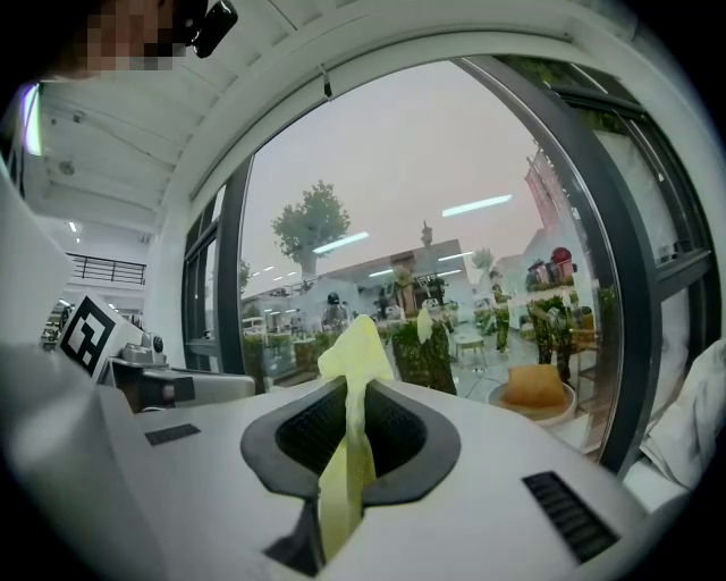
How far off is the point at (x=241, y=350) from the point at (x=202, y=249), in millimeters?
Somewhere around 878 mm.
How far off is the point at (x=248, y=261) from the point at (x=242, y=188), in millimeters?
Somewhere around 551 mm.
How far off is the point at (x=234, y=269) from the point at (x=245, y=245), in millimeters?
Somewhere around 175 mm.
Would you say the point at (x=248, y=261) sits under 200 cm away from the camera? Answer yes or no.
yes
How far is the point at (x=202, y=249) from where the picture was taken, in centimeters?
Around 101.5 cm.
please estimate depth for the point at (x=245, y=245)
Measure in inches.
It's about 36.6 in away.
